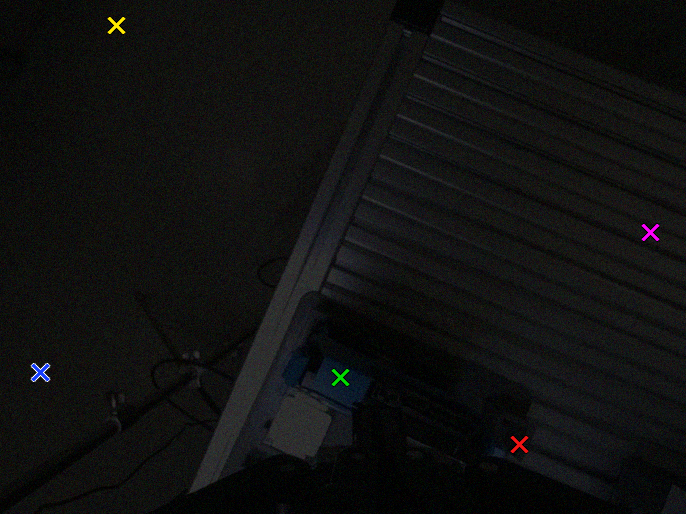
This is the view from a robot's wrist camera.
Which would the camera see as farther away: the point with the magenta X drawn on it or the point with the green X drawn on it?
point with the magenta X drawn on it

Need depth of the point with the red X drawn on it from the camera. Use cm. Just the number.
32.2

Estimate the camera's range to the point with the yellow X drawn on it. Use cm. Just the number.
124.5

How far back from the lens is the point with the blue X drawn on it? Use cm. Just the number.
120.2

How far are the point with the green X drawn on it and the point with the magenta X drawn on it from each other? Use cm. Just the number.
32.9

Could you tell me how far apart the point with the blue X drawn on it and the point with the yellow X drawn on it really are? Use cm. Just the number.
104.6

